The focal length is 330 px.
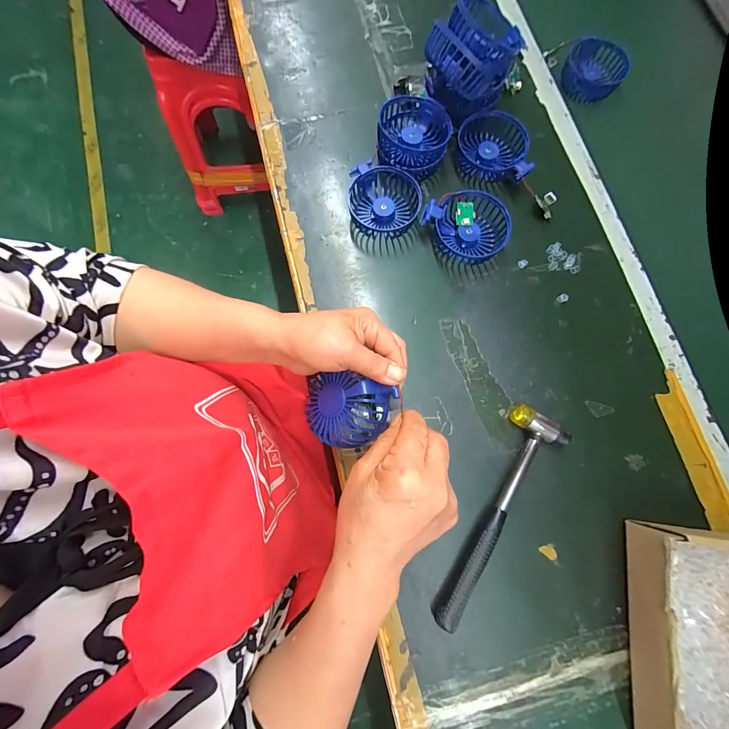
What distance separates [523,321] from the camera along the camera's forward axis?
407 millimetres

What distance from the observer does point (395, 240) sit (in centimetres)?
42.2

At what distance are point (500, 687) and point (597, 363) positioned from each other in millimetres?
351

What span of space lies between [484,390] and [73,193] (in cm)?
157.7

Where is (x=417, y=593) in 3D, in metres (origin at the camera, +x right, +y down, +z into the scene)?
(0.055, 0.236, 0.342)

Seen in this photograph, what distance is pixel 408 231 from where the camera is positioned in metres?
0.425

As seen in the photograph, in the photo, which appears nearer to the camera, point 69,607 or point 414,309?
point 69,607

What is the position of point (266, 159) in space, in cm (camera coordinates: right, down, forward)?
(-13.1, -27.4, 44.4)

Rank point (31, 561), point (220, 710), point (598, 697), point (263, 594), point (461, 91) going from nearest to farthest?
point (31, 561), point (220, 710), point (263, 594), point (598, 697), point (461, 91)

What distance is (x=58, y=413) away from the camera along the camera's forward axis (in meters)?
0.193

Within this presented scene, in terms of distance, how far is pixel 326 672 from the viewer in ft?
0.739

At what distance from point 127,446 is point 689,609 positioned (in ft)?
1.648

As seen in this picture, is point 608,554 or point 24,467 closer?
point 24,467

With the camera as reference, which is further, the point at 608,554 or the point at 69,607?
the point at 608,554

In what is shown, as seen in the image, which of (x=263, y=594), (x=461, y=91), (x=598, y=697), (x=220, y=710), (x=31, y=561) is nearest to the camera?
(x=31, y=561)

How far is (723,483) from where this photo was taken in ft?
1.197

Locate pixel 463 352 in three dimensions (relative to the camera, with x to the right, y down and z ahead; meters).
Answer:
(0.118, -0.015, 0.396)

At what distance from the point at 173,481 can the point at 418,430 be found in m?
0.171

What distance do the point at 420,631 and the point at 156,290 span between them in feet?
1.377

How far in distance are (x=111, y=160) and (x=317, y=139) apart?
115.5 cm

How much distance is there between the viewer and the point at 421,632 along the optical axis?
334mm

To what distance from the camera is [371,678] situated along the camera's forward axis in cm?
91.9

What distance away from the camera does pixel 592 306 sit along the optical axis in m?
0.403
